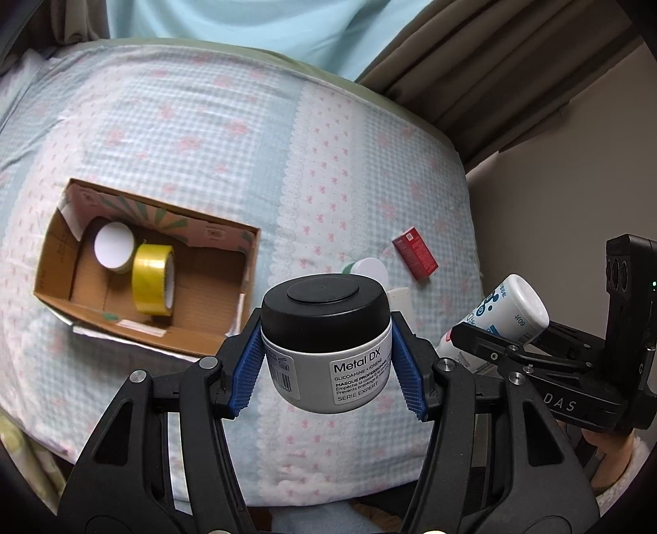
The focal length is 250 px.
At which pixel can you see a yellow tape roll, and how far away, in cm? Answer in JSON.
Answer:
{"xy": [151, 283], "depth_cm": 24.9}

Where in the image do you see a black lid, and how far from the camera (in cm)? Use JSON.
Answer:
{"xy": [324, 328], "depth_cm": 8.1}

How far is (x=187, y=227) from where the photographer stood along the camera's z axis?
0.309 metres

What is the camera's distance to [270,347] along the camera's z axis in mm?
91

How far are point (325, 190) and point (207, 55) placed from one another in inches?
19.47

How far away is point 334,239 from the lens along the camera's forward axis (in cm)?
47.7

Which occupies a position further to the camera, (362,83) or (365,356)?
(362,83)

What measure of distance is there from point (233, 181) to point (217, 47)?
1.490 ft

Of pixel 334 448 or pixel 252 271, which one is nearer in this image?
pixel 252 271

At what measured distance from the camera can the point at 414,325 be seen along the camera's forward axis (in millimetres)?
489

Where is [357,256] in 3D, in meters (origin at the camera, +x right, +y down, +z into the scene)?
(0.055, 0.010, 0.488)

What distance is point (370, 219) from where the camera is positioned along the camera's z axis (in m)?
0.524

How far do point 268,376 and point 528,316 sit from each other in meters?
0.361

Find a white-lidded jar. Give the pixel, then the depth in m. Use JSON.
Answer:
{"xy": [113, 246], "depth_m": 0.268}

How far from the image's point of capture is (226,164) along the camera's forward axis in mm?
422

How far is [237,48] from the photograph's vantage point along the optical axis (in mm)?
509

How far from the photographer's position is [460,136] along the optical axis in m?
0.835

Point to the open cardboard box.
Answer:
(246, 262)

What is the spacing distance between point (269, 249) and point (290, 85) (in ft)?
1.429

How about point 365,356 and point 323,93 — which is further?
point 323,93

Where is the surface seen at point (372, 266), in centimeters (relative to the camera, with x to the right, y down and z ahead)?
(7.6, 2.6, 43.4)
